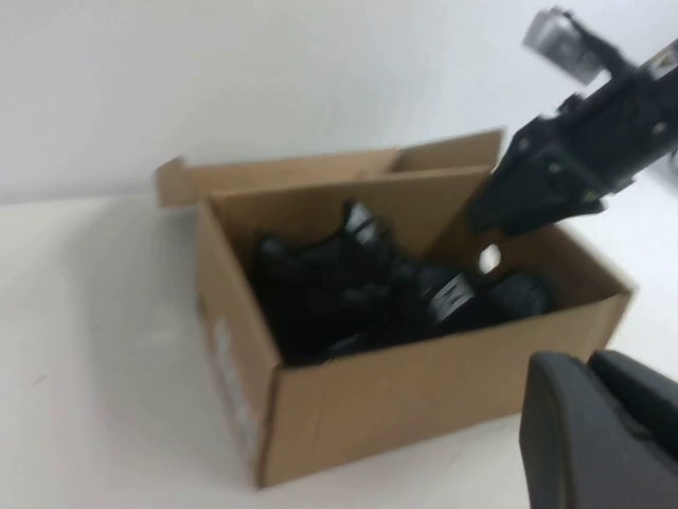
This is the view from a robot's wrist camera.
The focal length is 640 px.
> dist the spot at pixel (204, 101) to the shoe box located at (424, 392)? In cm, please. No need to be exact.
45
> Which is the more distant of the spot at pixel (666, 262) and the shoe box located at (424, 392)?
spot at pixel (666, 262)
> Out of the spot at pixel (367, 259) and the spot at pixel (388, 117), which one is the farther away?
spot at pixel (388, 117)
